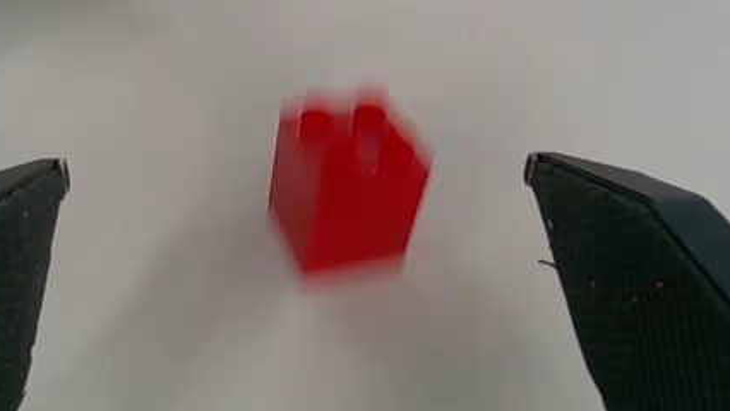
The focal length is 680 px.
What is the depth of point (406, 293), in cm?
18.7
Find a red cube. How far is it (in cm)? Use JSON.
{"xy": [350, 170], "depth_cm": 17.1}
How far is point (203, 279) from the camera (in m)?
0.18
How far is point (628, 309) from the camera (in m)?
0.08
